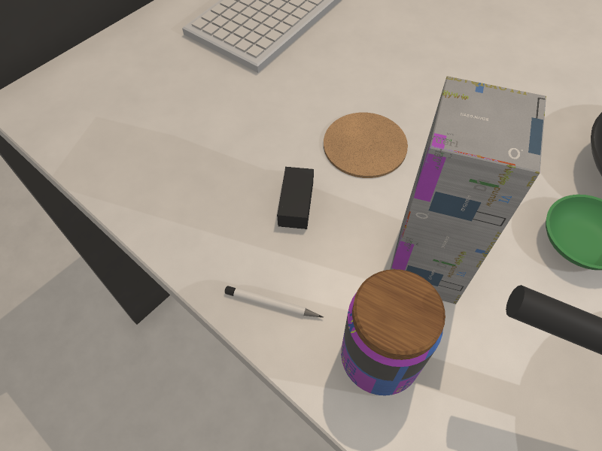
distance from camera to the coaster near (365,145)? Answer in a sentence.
From where the picture was taken, the coaster near (365,145) is about 0.562 m away.

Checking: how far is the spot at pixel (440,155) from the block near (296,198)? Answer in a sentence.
A straight line from the spot at pixel (440,155) to the block near (296,198) would be 0.215 m long.

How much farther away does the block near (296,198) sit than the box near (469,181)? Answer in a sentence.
The range offset of the block near (296,198) beyond the box near (469,181) is 0.182 m.

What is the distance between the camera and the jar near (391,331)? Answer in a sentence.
From where the picture was taken, the jar near (391,331) is about 0.337 m away.

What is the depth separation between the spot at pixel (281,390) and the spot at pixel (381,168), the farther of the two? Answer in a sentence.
The distance from the camera to the spot at pixel (381,168) exceeds that to the spot at pixel (281,390) by 0.121 m.

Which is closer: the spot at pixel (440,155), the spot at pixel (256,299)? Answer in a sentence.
Of the spot at pixel (440,155) and the spot at pixel (256,299), the lower depth value goes to the spot at pixel (440,155).

